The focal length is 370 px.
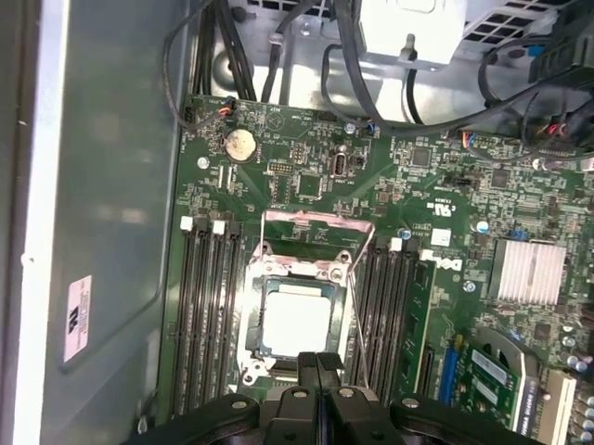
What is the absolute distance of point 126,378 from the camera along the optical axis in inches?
8.13

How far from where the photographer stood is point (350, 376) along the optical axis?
0.264 m

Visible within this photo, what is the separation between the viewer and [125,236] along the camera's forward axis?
0.179 metres

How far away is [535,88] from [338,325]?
0.203 m

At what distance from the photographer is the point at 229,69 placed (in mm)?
257

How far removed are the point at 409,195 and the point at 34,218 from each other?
21.9cm

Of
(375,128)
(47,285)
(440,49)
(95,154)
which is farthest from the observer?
(375,128)

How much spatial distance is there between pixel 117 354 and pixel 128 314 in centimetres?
2.0

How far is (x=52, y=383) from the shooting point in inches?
5.07

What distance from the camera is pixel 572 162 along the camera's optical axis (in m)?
0.260

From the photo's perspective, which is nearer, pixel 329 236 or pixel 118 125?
pixel 118 125

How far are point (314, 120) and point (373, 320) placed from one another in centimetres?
14.5

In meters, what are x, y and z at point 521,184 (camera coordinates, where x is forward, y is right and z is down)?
(0.259, 0.161, -0.031)

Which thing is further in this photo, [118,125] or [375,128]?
[375,128]

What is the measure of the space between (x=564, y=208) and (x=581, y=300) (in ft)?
0.234

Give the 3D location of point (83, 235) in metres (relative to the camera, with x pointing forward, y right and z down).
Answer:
(0.139, -0.081, 0.003)

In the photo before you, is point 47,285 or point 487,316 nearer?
point 47,285

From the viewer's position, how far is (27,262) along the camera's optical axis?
0.327ft

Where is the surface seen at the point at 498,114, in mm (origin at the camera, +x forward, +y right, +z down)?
(267, 149, -83)

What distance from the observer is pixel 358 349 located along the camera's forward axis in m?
0.262

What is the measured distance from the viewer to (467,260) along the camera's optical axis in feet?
0.861

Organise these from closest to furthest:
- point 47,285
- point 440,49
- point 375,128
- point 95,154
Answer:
1. point 47,285
2. point 95,154
3. point 440,49
4. point 375,128
